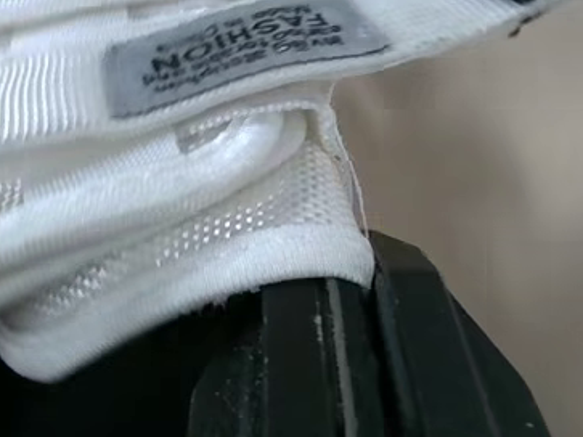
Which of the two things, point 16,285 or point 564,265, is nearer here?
point 16,285

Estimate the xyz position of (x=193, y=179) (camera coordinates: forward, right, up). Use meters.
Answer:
(0.073, -0.011, 0.004)

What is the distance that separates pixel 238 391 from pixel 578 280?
7.5 centimetres

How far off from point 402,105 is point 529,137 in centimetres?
2.9

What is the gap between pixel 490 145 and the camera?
134 millimetres

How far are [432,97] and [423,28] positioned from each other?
0.07m

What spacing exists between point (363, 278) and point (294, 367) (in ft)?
0.05

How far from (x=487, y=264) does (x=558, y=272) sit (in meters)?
0.01

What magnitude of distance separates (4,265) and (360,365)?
41mm

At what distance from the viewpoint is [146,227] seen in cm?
7.3

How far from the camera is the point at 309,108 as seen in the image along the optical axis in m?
0.08

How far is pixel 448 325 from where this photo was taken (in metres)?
0.07

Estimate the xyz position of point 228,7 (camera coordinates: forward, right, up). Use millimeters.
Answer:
(87, -9, 30)

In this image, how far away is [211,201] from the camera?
0.07 metres

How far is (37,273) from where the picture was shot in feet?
0.23

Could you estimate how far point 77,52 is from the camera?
0.09 m

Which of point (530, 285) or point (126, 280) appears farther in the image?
point (530, 285)

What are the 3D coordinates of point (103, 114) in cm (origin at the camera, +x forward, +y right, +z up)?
(7.6, -2.3, 1.2)

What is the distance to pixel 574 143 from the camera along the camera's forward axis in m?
0.13

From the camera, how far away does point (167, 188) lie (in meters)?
0.07
